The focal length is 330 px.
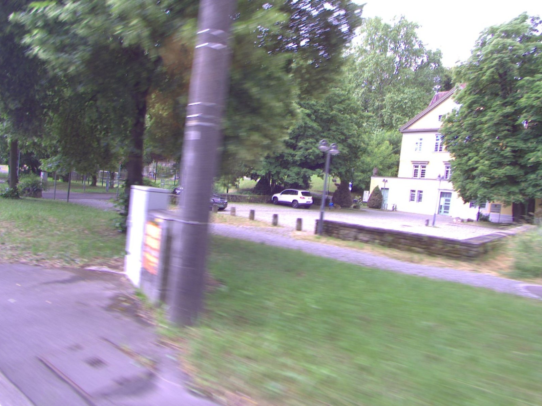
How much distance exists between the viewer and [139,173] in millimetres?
8516

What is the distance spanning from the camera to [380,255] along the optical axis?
35.1 ft

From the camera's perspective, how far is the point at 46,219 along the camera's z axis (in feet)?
34.3

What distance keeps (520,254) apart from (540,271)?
682 mm

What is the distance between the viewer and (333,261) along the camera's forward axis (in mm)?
7948

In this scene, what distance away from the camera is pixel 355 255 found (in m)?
10.1

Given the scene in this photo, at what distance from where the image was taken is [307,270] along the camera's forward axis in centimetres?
657

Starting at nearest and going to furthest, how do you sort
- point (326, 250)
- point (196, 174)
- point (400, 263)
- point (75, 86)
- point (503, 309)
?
1. point (196, 174)
2. point (503, 309)
3. point (75, 86)
4. point (400, 263)
5. point (326, 250)

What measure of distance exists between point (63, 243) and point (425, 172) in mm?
44362

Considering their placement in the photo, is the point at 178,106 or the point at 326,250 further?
the point at 326,250

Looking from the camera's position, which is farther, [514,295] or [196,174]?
[514,295]

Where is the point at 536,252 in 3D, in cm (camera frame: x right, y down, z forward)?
(789, 141, 969)

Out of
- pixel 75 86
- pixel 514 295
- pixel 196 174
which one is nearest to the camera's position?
pixel 196 174

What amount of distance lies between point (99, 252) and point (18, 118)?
16.2 feet

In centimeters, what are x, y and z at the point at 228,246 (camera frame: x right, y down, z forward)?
(-106, 105, 837)

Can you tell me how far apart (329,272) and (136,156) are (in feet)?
18.0

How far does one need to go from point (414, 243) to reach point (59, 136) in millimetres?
11450

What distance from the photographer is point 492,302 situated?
16.9ft

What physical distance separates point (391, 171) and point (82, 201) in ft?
138

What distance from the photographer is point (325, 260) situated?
8388mm

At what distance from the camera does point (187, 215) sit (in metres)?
3.33

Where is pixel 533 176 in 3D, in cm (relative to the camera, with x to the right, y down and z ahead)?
(1901, -183, 2377)

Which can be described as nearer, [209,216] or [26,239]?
[209,216]
